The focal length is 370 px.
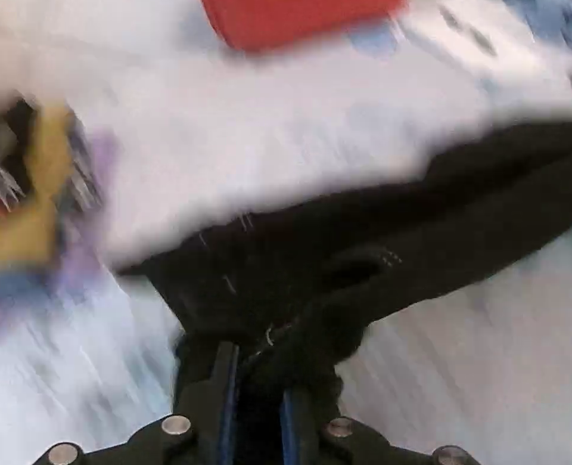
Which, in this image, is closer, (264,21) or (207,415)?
(207,415)

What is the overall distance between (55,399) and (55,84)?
24.72 inches

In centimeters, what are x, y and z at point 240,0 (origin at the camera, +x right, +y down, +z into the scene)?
(-5.0, -29.3, 39.3)

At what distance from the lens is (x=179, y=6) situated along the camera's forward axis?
1.974 feet

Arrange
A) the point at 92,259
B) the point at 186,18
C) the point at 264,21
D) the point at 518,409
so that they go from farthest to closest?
the point at 186,18 > the point at 264,21 > the point at 92,259 > the point at 518,409

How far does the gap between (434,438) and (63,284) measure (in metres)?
0.321

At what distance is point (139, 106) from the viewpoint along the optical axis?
1.563ft

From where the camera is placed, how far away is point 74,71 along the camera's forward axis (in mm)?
596

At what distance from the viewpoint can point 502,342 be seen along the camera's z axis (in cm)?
21.9

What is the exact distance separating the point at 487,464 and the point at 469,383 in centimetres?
5.7

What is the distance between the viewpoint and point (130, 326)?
275mm

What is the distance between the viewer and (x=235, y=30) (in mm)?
432

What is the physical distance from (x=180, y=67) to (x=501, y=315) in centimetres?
53.8

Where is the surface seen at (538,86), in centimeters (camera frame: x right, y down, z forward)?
(33.9, -20.0, 37.5)

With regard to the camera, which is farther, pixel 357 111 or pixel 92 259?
pixel 357 111

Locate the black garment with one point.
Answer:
(463,217)

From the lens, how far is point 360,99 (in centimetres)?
39.4

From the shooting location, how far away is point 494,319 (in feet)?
0.753

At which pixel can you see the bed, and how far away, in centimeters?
(493,425), 18.8 centimeters
